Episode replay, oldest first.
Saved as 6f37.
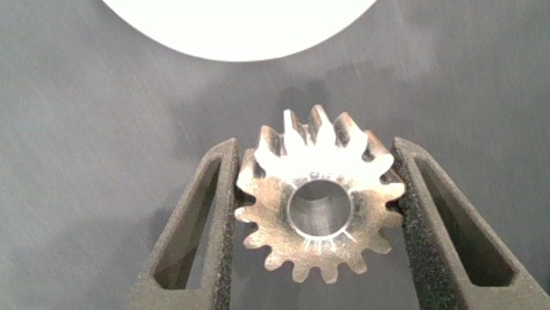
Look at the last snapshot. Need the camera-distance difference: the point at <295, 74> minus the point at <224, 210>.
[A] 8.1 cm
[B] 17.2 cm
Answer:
A
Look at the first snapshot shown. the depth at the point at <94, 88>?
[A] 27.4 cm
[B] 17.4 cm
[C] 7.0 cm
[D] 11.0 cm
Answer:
B
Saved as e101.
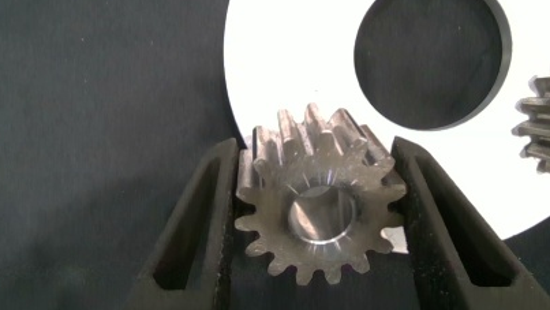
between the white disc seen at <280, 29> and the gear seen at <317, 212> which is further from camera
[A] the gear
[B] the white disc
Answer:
B
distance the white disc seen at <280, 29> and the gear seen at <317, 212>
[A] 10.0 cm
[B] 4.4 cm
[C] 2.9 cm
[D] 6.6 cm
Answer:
D
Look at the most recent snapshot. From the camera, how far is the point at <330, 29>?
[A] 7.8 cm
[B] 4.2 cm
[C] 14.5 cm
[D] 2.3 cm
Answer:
C
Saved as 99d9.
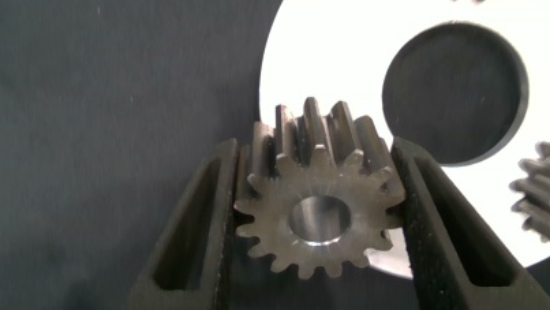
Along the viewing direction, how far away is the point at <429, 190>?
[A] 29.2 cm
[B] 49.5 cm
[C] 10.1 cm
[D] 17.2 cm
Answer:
C
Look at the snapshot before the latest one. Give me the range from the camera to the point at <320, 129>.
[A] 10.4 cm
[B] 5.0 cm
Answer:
A
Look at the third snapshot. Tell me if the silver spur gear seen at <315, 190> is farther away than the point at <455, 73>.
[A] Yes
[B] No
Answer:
B
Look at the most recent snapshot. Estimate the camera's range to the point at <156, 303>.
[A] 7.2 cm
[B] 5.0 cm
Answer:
A
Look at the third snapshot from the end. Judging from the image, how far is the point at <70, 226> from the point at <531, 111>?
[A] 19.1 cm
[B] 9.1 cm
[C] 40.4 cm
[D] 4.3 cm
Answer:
A
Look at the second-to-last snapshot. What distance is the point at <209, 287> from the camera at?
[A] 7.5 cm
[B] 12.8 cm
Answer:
A
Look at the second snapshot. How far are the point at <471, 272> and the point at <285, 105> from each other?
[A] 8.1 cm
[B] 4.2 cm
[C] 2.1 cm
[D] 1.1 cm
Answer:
A
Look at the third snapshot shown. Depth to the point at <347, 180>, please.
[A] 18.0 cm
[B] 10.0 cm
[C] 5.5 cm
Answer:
B
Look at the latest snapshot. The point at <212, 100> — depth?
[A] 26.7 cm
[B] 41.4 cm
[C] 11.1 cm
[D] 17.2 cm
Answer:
D
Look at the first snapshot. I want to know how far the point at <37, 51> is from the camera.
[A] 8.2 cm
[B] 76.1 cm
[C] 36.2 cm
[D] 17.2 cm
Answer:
D
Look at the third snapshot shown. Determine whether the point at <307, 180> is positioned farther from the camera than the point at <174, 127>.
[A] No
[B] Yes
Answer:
A
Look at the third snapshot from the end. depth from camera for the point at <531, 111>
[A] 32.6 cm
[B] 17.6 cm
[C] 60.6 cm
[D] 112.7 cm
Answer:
B
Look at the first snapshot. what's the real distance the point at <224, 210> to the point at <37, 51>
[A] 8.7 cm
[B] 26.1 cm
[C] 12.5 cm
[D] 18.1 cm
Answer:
C
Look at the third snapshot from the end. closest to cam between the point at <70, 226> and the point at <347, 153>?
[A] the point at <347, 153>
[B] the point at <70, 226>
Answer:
A
